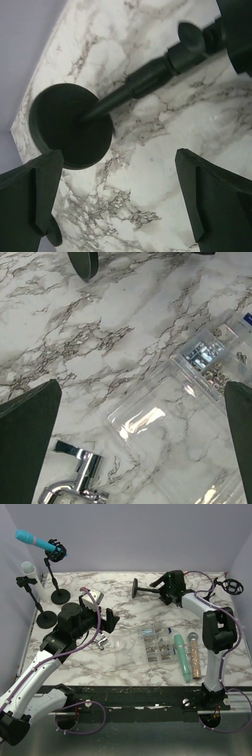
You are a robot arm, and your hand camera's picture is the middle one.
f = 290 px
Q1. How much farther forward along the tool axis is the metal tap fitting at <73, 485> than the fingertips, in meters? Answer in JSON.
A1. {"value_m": 0.019}

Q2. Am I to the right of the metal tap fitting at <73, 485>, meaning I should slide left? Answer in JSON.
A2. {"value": true}

